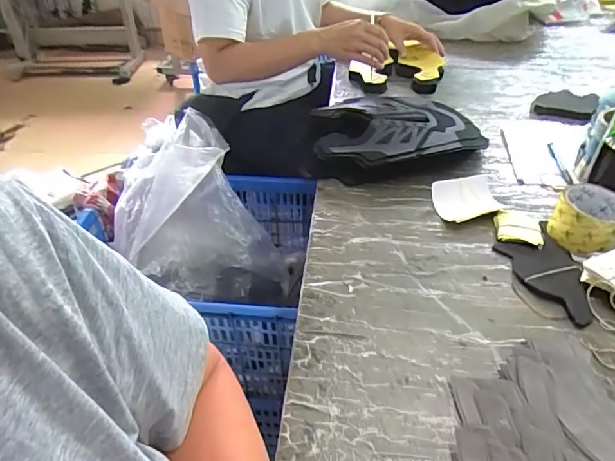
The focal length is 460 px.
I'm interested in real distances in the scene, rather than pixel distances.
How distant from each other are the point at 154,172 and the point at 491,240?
0.729m

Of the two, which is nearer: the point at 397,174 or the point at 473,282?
the point at 473,282

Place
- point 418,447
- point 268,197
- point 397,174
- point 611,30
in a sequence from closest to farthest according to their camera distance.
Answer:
1. point 418,447
2. point 397,174
3. point 268,197
4. point 611,30

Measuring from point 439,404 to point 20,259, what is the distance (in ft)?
1.284

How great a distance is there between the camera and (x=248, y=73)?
1025 millimetres

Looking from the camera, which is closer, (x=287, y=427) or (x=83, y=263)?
(x=83, y=263)

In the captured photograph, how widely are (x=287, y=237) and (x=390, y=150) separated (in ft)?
1.600

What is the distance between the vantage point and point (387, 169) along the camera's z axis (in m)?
0.747

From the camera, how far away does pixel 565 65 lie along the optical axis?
42.94 inches

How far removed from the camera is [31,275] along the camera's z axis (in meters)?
0.221

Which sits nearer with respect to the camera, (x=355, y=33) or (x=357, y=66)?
(x=355, y=33)

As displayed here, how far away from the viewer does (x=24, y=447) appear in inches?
7.72

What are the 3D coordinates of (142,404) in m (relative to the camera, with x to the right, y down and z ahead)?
(-0.103, 0.108, 0.289)

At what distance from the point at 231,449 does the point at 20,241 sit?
20.4 cm

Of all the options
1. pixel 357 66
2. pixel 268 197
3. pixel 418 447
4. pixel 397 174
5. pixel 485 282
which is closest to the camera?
pixel 418 447

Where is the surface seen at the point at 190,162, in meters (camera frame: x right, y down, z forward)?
(-0.250, -0.145, 0.985)

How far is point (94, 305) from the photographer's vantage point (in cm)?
25.5

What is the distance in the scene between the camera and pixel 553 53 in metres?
1.138

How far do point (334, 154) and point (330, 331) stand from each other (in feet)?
1.118

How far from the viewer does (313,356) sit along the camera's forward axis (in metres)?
0.499

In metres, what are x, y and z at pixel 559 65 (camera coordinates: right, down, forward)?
(0.593, -0.388, 1.087)

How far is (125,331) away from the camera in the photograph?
10.80 inches

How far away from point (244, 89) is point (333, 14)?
438 mm
